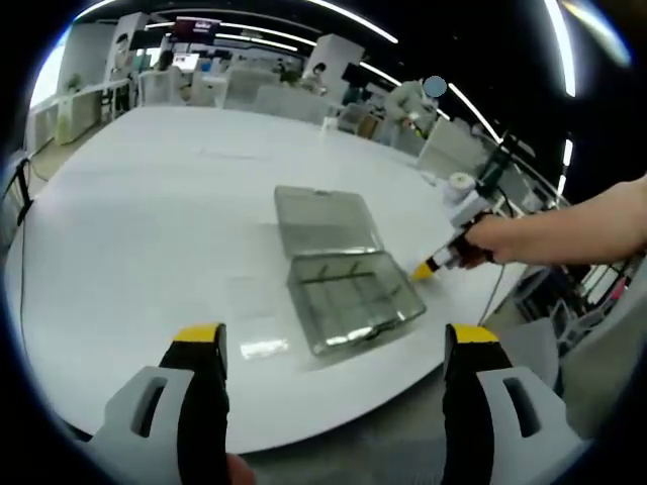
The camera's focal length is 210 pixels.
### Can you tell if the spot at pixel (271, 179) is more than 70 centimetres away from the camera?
no

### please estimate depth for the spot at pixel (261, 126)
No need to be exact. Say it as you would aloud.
seventy-seven centimetres

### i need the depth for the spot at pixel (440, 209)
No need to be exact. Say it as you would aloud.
seventy-eight centimetres

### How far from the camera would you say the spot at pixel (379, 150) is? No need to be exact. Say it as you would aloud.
one hundred nineteen centimetres

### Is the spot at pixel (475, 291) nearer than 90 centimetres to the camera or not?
yes

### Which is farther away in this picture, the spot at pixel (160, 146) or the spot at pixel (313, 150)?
the spot at pixel (313, 150)

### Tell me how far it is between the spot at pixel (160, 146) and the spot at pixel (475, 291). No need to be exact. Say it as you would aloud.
ninety-two centimetres

